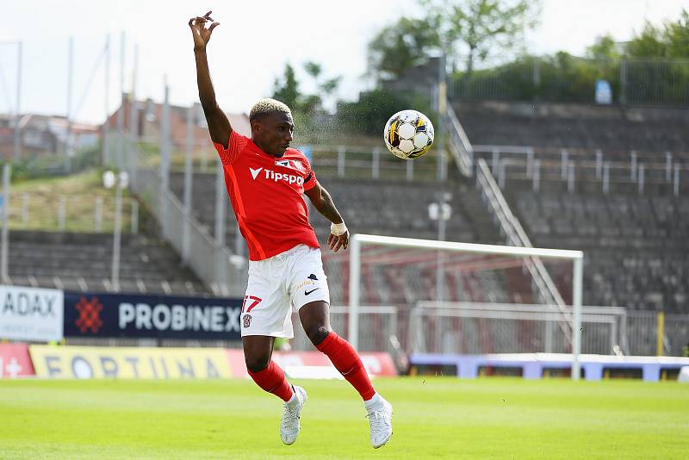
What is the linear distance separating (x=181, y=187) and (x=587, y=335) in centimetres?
1970

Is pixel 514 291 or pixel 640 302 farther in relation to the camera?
pixel 640 302

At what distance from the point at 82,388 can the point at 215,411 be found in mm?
5429

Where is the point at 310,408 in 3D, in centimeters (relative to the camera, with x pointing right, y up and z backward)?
(-44, -233, -1555)

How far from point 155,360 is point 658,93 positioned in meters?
38.4

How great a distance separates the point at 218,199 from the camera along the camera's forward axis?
42.3 meters

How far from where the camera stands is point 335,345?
28.8 feet

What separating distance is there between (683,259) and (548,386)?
813 inches

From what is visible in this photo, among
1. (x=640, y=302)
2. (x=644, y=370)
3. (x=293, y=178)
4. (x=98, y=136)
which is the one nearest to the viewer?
(x=293, y=178)

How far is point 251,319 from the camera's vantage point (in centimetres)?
909

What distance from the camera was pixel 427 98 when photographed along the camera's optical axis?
52719 mm

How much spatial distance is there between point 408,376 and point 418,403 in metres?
11.5

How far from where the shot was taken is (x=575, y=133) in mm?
52906

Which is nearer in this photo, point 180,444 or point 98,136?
point 180,444

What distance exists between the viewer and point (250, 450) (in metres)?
10.0

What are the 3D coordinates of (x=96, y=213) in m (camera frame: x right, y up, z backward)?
(-9.37, 0.63, -44.97)

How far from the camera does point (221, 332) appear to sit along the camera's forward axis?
90.0ft

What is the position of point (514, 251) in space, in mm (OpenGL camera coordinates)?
(3799, -491, -26641)

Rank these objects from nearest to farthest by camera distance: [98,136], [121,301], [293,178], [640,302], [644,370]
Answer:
[293,178] → [121,301] → [644,370] → [640,302] → [98,136]

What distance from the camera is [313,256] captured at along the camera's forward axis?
30.1 ft

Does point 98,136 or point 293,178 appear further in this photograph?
point 98,136

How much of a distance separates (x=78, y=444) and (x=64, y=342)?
15.6 metres

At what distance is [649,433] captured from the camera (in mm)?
12141
